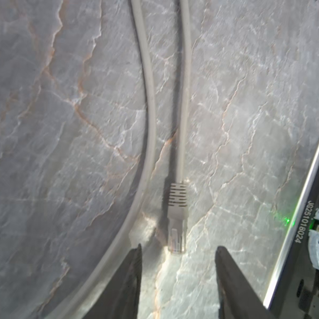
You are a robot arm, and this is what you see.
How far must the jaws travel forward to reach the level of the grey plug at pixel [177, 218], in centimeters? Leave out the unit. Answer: 3.0
